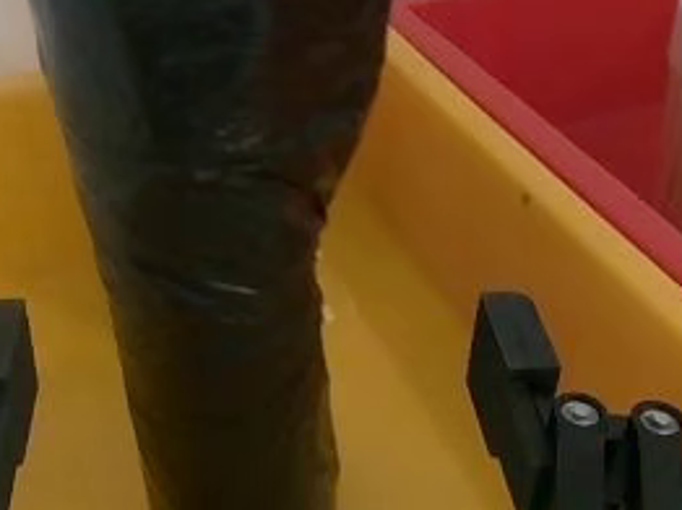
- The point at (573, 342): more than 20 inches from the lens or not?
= no
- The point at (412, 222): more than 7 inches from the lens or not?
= yes
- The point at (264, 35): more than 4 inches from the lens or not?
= yes
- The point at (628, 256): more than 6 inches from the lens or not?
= yes
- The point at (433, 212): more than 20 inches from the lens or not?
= no
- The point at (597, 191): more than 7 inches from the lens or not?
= yes
